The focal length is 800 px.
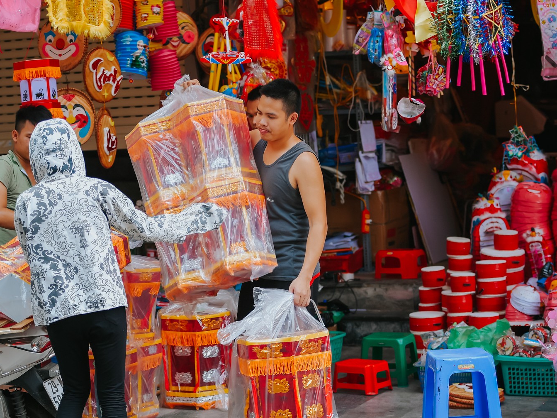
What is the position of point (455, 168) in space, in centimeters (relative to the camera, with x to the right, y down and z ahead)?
(185, -42, 839)

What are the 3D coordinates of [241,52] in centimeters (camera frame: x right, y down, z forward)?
(-23, -96, 490)

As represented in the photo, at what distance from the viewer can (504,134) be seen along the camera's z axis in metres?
9.08

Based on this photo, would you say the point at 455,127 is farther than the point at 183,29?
Yes

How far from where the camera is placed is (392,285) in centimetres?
708

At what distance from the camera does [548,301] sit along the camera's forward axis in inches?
211

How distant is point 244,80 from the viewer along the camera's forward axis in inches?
237

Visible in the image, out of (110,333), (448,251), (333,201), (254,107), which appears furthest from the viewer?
(333,201)

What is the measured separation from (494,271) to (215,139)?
2695mm

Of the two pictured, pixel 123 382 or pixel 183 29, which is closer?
pixel 123 382

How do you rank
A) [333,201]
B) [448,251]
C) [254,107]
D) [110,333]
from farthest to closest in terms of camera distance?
[333,201]
[448,251]
[254,107]
[110,333]

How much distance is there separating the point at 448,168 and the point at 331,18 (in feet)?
7.45

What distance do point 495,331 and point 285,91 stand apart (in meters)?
2.53

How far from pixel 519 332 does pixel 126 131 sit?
3939mm

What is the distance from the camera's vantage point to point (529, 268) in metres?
6.09

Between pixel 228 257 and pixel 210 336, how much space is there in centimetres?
148

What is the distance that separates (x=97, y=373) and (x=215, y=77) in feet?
8.53

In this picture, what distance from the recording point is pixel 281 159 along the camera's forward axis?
4.11 m

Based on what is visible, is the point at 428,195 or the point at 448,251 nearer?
the point at 448,251

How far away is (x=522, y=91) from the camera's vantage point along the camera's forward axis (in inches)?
364

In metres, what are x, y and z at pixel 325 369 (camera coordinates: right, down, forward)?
(0.23, 0.79, 3.93)

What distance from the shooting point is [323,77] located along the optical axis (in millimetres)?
7796

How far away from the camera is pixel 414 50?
560cm
